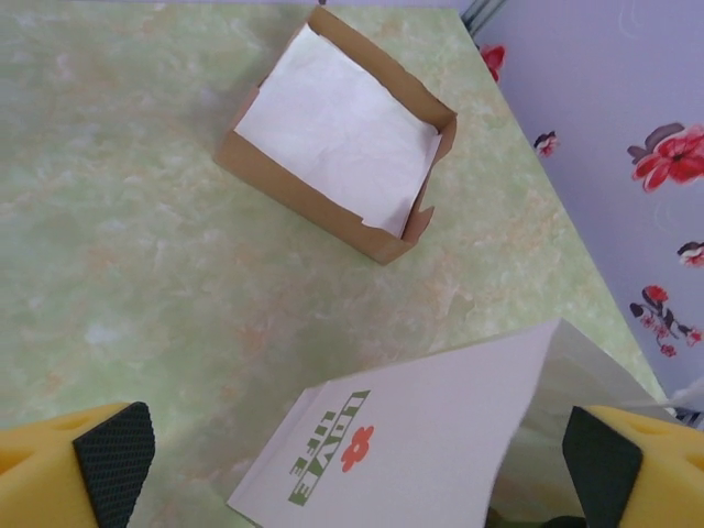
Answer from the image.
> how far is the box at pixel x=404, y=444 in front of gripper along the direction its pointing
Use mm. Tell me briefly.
Roughly 59 mm ahead of the tips.
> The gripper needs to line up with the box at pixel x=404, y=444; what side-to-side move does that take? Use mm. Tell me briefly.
Around 21 mm right.
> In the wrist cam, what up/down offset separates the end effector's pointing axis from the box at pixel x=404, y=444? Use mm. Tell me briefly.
The box at pixel x=404, y=444 is 91 mm down.
